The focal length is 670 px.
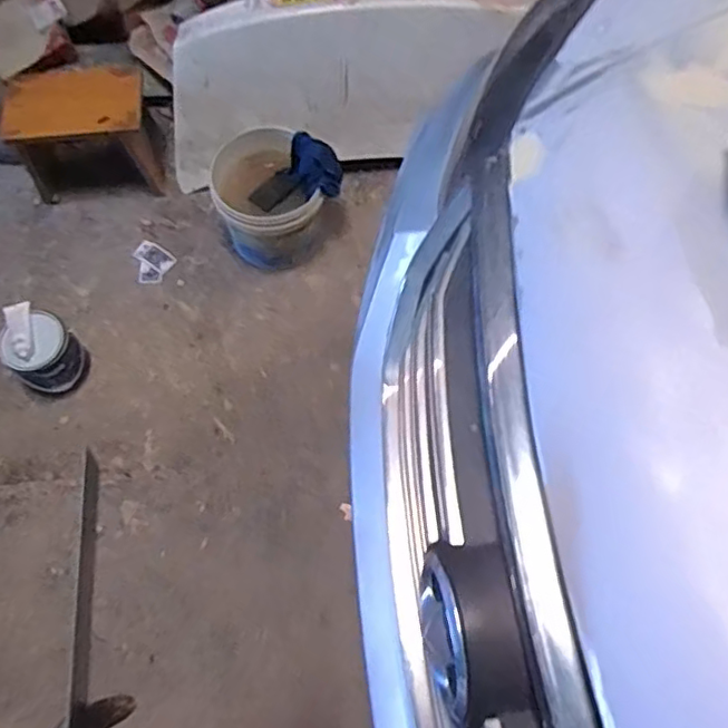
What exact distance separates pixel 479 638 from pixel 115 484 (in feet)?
3.361

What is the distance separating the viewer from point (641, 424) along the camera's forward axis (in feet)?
1.676

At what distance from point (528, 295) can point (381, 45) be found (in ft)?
3.801

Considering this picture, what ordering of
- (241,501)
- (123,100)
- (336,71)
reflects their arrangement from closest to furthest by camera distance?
(241,501) → (336,71) → (123,100)

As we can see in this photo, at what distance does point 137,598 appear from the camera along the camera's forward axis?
1.266 metres

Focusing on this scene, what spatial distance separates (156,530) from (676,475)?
111.0 cm

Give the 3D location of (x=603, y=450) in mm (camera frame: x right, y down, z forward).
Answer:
(185, 68, 521)

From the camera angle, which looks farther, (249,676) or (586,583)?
(249,676)

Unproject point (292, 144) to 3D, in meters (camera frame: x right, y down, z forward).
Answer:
(-0.166, -0.504, 1.555)

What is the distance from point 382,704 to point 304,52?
4.442 feet

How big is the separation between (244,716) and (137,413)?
0.669 meters

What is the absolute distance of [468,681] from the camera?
538mm

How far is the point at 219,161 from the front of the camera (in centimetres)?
153.3

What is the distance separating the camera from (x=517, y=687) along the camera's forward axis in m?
0.522

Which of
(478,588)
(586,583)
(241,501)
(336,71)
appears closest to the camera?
(586,583)

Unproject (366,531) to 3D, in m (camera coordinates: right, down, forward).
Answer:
(0.002, 0.203, 0.800)

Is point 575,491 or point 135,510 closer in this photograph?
point 575,491

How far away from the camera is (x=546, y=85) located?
2.286 ft

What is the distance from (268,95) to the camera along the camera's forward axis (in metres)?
1.585

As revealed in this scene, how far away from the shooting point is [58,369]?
1359 mm

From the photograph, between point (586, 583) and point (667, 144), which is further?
point (667, 144)

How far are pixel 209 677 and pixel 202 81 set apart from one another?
128.2 centimetres

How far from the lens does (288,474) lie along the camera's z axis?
1472 millimetres
